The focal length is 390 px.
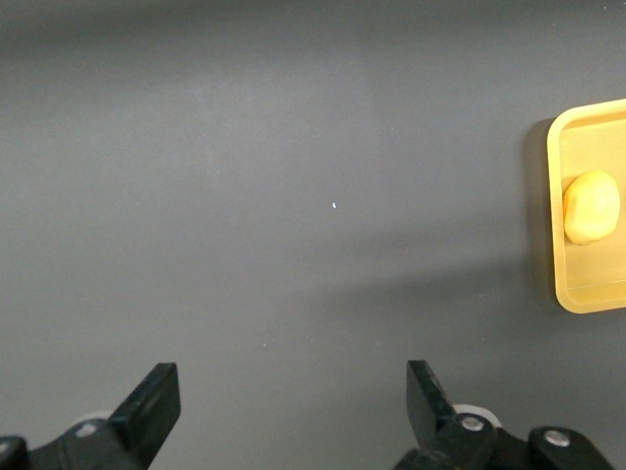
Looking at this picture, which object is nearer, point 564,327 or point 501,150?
point 501,150

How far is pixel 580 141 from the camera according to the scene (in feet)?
1.612

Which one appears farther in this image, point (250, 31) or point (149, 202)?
point (149, 202)

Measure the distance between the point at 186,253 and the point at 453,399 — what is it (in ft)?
1.406

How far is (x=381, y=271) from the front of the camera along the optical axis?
0.528m

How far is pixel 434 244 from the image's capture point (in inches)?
20.47

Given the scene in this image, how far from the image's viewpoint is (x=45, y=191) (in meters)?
0.521

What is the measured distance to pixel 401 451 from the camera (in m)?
0.572

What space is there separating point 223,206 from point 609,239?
0.512m

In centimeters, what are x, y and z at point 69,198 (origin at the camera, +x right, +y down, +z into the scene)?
(-32.3, -4.8, 52.2)

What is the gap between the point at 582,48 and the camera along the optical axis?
1.558 ft

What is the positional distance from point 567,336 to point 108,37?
0.722 metres

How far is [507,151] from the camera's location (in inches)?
19.57

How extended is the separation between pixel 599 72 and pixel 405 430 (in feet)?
1.775

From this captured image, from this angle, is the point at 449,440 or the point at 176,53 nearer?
the point at 449,440

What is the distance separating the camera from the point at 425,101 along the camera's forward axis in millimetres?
490

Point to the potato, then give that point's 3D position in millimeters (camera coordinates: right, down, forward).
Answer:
(592, 206), at (334, -34, 462)

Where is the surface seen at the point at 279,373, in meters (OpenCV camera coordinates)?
(-0.047, 0.196, 0.556)
